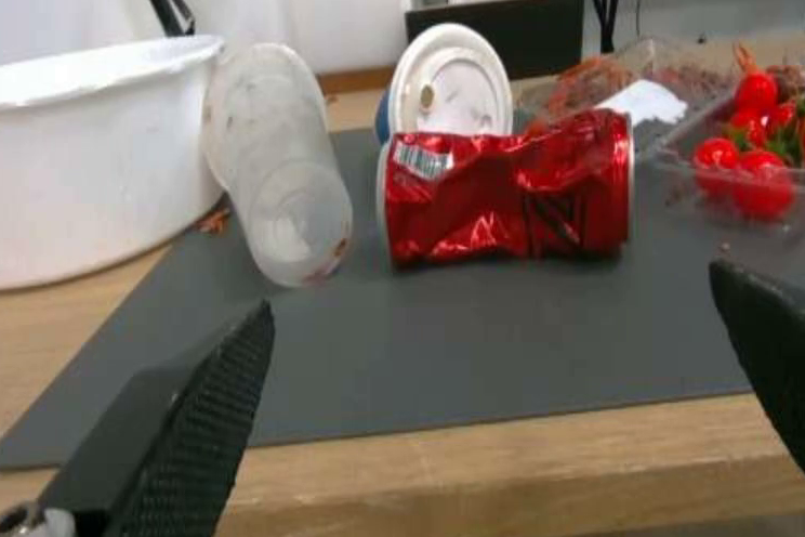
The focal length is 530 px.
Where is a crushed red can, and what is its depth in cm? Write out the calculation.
Location: (548, 191)
Edges: (378, 193), (632, 181)
Span in pixels = sqrt((632 - 378)^2 + (193 - 181)^2) = 254 px
Actual span ≈ 12.9 cm
Distance from the camera = focal length * actual span / span in pixels = 530 * 12.9 / 254 = 26.9 cm
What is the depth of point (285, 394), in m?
0.227
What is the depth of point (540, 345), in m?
0.236
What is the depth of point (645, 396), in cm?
20.2
